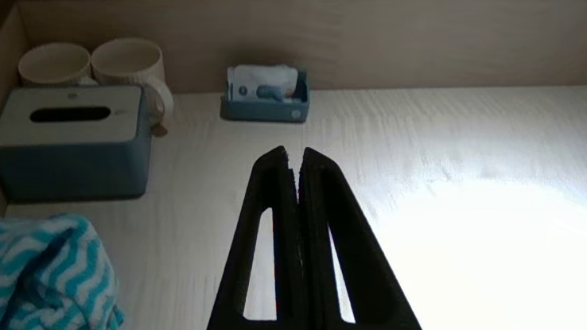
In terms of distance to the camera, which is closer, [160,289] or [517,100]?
[160,289]

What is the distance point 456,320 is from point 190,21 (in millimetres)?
473

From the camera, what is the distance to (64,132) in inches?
20.95

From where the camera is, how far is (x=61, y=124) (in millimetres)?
540

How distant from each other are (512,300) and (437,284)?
76 millimetres

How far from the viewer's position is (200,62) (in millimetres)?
713

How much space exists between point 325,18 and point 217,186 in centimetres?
26.9

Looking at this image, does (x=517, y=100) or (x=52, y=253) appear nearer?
(x=52, y=253)

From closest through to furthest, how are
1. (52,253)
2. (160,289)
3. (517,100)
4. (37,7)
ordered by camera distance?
(52,253), (160,289), (37,7), (517,100)

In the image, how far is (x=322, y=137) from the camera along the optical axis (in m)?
0.702

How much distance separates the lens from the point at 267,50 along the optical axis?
2.359 ft

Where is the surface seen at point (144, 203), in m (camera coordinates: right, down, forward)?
(-0.175, 0.046, 0.591)

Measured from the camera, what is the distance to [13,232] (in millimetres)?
390

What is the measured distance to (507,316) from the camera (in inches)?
20.92

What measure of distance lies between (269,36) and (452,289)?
15.50 inches

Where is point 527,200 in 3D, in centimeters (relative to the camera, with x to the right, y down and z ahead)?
(28.2, 4.4, 65.3)

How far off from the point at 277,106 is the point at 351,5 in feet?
0.529

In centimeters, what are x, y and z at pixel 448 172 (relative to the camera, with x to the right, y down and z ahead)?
(19.5, 1.1, 67.5)

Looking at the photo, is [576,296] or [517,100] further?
[517,100]

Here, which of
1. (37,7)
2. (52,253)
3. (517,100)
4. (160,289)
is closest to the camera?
(52,253)

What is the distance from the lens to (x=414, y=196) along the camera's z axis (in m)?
0.641

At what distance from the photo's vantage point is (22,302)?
39.3 cm
